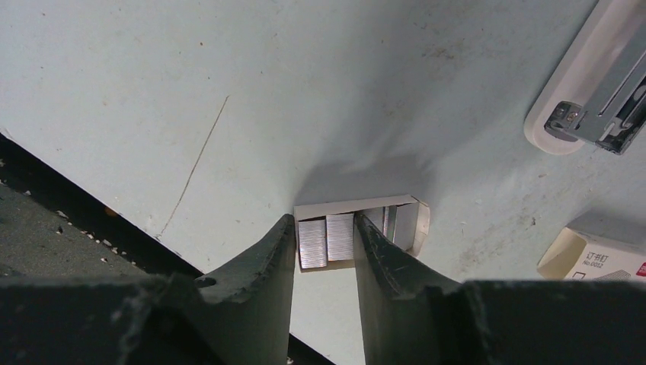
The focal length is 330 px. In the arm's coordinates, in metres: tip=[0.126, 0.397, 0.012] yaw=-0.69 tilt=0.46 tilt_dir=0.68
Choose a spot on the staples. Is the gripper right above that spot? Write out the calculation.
Staples: pixel (327, 241)
Spot straight below the gripper: (324, 222)
Error right in the image ≈ 0.000 m
Error up in the image ≈ -0.004 m
Image right, in the arm's axes = (cos(yaw), sin(yaw)) = (cos(-0.69), sin(-0.69)) = (0.771, -0.637)
Image up, in the arm's axes = (-sin(yaw), cos(yaw)) = (0.637, 0.771)
Move = error right · image right + error up · image up = 0.000 · (0.771, -0.637) + (-0.004) · (0.637, 0.771) = (-0.003, -0.003) m
New position = tip + move = (0.126, 0.397) + (-0.003, -0.003) = (0.123, 0.394) m
Length of the move = √((-0.003)² + (-0.003)²) = 0.004 m
Lined up (within 0.02 m)? 0.004 < 0.02, so yes
